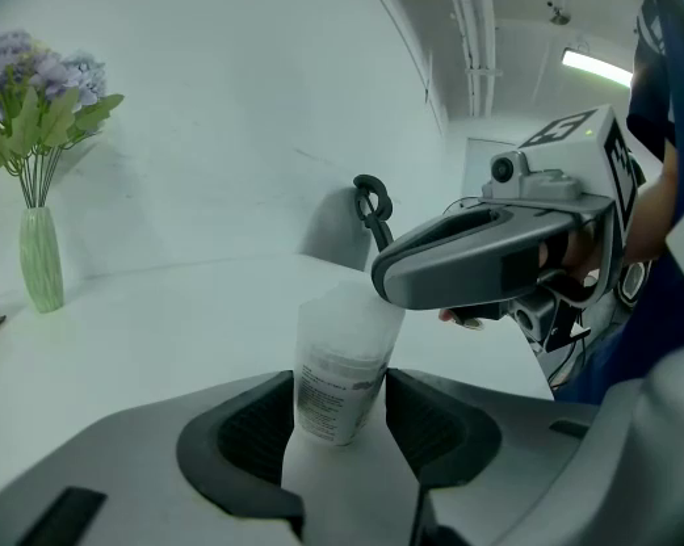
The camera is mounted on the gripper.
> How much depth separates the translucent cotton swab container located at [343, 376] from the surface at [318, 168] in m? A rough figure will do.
0.55 m
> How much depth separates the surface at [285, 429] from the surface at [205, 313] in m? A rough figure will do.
0.13 m
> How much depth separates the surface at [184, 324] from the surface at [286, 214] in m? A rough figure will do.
0.39 m
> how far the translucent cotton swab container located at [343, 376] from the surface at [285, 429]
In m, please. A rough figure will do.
0.04 m
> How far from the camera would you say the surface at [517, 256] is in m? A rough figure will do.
0.07 m
